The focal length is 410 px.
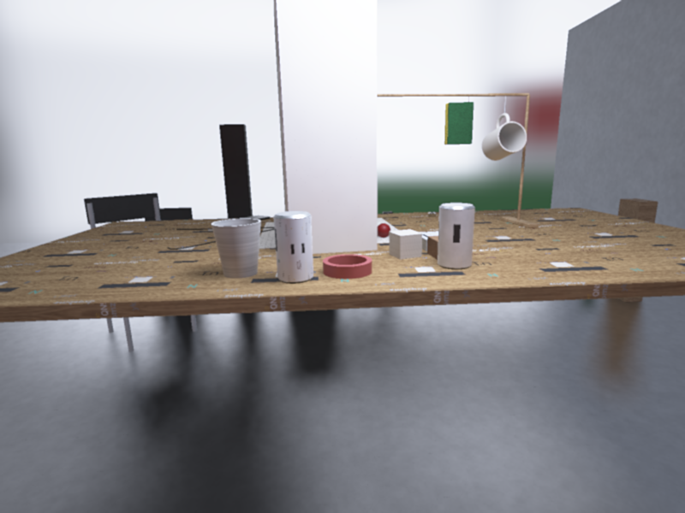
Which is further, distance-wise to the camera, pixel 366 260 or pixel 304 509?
pixel 304 509

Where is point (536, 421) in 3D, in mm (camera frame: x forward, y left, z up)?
(1656, -782, -665)

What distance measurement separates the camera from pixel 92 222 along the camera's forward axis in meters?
2.434

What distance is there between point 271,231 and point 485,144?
687 millimetres

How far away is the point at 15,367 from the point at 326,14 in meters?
2.445

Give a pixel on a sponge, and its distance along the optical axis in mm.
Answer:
(458,123), 1140 mm

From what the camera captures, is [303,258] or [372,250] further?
[372,250]

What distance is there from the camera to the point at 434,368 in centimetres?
208.2

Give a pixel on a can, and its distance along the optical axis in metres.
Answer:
(294, 246), 0.711 metres

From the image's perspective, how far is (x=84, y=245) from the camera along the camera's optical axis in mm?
1104

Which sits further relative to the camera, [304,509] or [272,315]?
[272,315]

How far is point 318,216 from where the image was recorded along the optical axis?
928 mm

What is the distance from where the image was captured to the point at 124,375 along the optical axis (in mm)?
2081

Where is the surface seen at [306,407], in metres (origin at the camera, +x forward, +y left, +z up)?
(1.783, 0.154, -0.656)

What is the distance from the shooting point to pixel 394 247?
89.9 cm

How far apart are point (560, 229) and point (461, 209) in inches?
22.36

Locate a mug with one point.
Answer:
(508,138)

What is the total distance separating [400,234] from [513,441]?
112.5cm

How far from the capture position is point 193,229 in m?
1.300

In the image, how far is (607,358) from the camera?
213.3 cm
